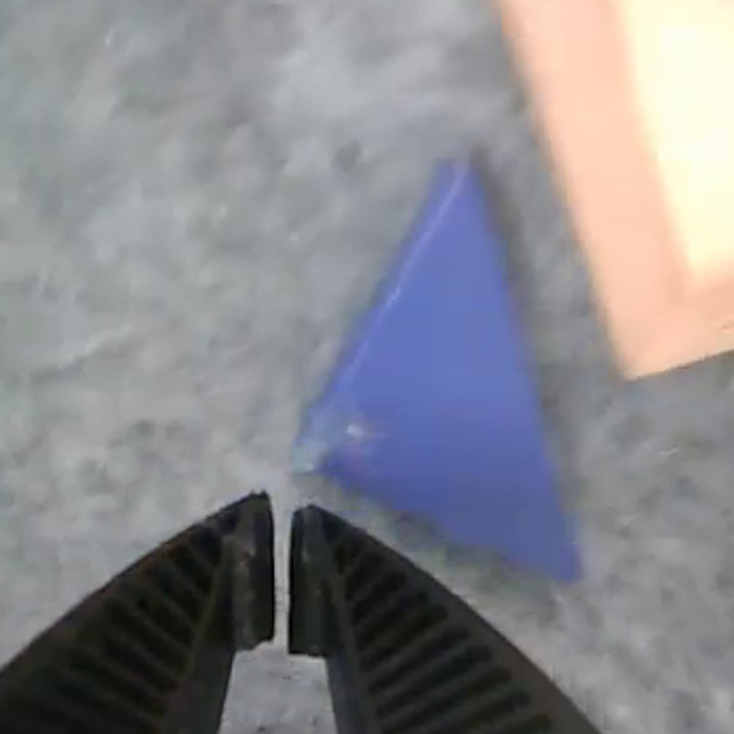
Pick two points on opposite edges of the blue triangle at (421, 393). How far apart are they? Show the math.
Physical size: about 3.3 cm
Opposite edges: (303, 423), (529, 367)
Apparent size = sqrt((529 - 303)^2 + (423 - 367)^2) = 233 px
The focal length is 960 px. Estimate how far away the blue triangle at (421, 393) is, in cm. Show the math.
Depth = focal length * physical size / apparent size = 960 * 3.3 / 233 = 13.6 cm
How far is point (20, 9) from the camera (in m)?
0.114
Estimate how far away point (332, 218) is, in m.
0.127
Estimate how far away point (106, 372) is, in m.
0.139
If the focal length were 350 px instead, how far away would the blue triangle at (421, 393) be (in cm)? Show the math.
Depth = focal length * physical size / apparent size = 350 * 3.3 / 233 = 5.0 cm
